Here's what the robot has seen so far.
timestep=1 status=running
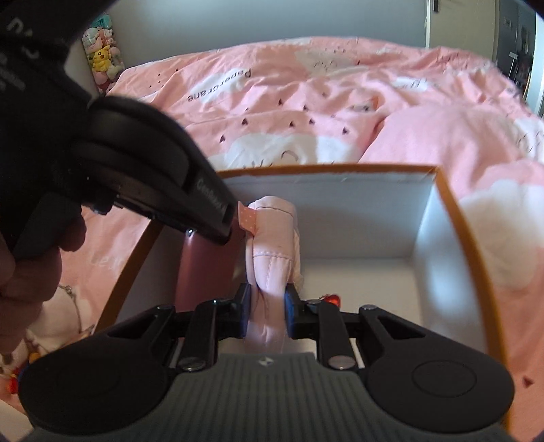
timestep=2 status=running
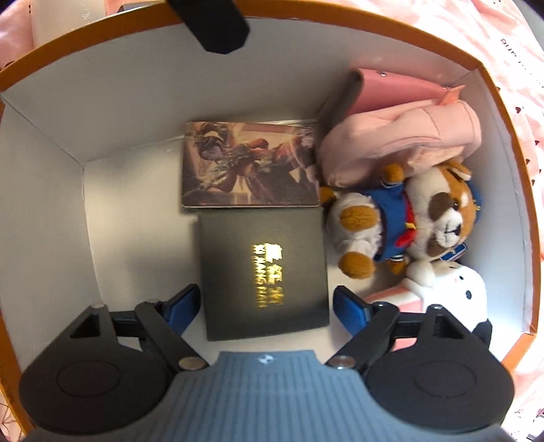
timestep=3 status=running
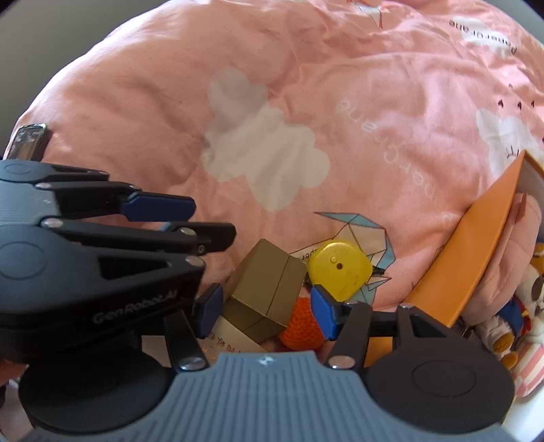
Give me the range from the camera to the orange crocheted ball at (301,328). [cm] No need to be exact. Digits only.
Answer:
18
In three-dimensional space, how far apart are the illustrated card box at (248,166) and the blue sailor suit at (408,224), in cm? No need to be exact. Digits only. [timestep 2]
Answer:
11
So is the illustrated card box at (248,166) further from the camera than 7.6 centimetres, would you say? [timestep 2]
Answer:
Yes.
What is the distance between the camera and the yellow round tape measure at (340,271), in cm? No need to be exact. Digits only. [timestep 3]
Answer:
21
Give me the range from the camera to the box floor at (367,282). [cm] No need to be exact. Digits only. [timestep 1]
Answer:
23
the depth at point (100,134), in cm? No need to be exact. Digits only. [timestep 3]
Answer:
16
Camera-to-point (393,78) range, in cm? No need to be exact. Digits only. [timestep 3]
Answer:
24
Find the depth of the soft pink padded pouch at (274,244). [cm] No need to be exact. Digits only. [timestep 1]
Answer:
14
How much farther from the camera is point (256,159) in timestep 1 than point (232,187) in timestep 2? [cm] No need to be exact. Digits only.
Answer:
19
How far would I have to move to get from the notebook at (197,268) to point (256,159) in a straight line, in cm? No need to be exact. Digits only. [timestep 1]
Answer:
24
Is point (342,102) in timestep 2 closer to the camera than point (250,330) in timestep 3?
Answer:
No.
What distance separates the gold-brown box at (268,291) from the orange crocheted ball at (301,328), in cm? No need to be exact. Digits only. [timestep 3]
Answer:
6
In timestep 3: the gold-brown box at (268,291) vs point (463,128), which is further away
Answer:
point (463,128)
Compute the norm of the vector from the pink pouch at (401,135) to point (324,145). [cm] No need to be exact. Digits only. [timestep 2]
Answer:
5
